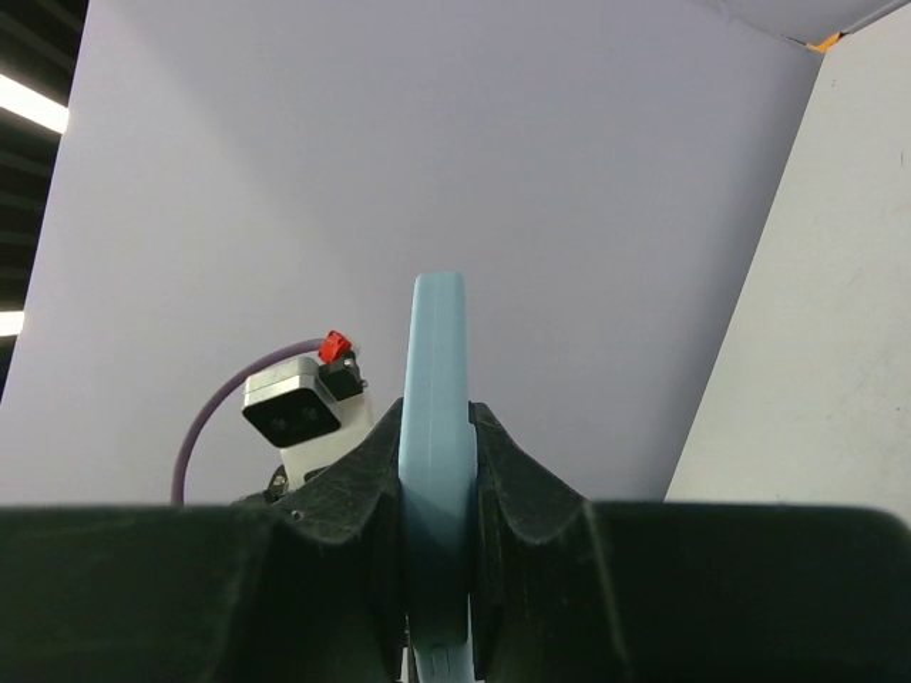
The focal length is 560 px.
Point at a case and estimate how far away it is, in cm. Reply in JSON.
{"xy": [437, 370], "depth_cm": 11.5}
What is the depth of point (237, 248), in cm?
74.7
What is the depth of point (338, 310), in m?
0.767
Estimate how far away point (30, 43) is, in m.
1.785
